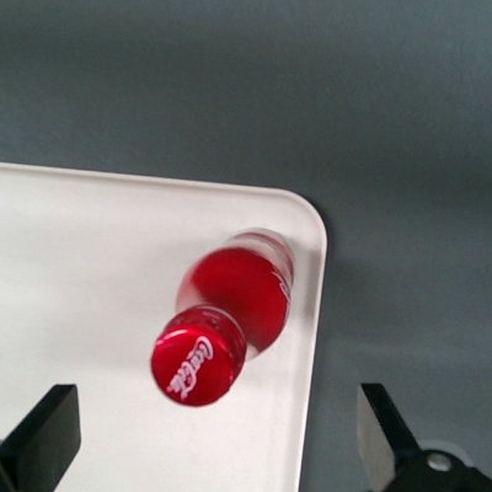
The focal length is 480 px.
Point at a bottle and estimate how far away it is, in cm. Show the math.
Position in the image: (233, 294)
Edge pixels: (183, 278), (261, 350)
Span in the image = sqrt((261 - 183)^2 + (350 - 278)^2) = 106 px
True span: about 4.6 cm
Depth = focal length * true span / span in the image = 480 * 4.6 / 106 = 20.8 cm
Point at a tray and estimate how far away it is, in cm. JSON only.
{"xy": [0, 282], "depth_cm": 34.7}
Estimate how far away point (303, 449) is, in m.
0.339
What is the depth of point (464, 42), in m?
0.307
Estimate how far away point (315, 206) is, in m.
0.324
